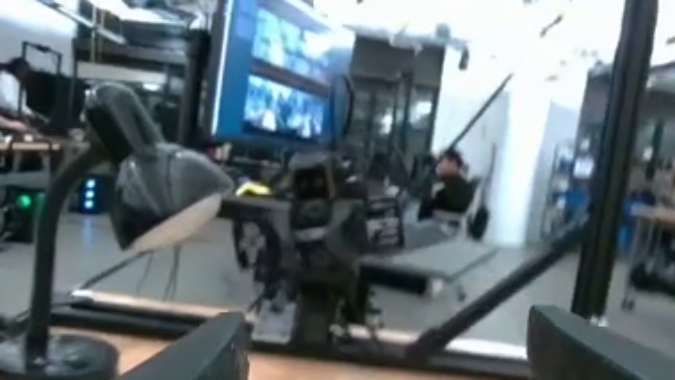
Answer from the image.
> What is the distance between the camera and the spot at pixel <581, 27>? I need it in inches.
200.5 in
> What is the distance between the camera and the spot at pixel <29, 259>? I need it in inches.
166.6 in
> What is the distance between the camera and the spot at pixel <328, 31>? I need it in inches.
68.6 in
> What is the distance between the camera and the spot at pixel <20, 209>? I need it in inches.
182.8 in
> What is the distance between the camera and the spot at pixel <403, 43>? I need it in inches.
206.0 in
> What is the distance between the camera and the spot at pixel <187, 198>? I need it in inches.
21.5 in
